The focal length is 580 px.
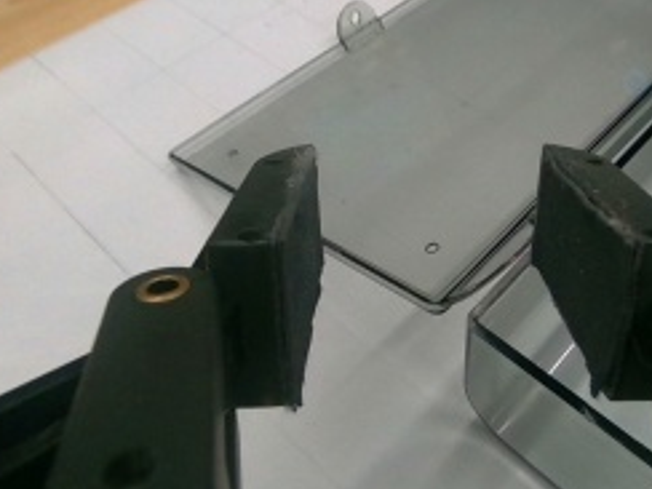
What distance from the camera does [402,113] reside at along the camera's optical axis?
0.205 meters

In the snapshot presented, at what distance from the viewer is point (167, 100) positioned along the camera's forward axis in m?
0.224

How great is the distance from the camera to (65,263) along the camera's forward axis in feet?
0.604

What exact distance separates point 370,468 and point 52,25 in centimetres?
26.7

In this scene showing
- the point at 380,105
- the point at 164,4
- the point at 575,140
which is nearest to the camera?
the point at 575,140

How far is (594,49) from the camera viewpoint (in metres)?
0.213

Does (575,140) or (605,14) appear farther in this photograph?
(605,14)

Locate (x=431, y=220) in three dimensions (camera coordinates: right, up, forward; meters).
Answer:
(0.033, 0.007, 0.175)

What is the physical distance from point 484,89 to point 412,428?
0.128 metres

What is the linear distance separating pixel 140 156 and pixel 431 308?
0.116 m

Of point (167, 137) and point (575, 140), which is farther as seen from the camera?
point (167, 137)

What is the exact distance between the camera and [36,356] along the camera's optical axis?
0.166 metres

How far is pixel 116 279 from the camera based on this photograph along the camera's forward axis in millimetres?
178

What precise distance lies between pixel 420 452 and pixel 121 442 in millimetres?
95

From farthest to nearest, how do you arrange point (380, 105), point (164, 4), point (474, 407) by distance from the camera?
point (164, 4) → point (380, 105) → point (474, 407)

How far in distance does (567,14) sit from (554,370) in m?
0.160

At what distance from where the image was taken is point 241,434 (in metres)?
0.145

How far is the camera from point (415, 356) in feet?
0.490

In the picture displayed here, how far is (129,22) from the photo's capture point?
257mm

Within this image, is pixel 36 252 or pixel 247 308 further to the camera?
pixel 36 252

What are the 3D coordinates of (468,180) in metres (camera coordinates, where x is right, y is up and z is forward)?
(0.046, 0.021, 0.183)

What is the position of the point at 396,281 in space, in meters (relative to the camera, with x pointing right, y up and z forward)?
(0.020, -0.010, 0.162)

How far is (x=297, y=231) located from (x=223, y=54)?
16.9cm
